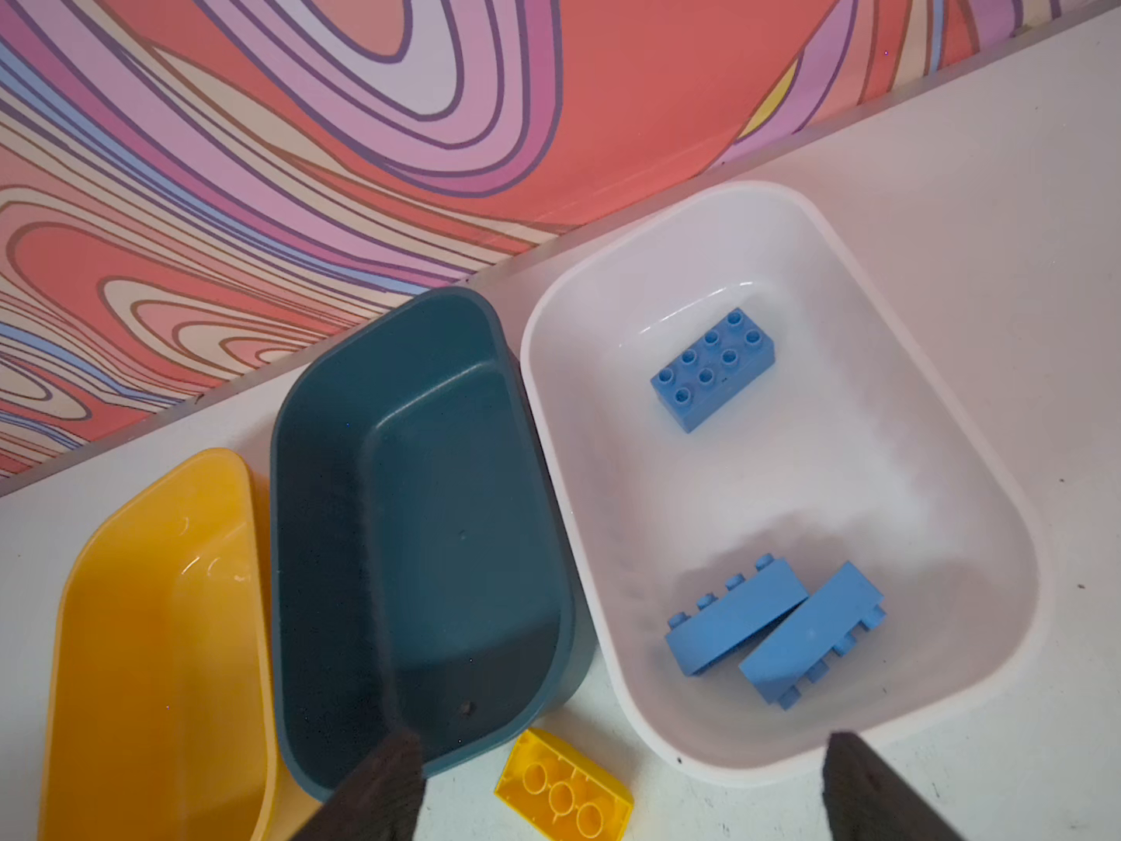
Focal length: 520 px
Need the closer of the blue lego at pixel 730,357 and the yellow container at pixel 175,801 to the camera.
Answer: The blue lego.
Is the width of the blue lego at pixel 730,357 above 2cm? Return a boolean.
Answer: True
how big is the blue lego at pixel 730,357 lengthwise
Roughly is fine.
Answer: Approximately 6cm.
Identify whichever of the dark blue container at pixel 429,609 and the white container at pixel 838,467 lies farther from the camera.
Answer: The dark blue container.
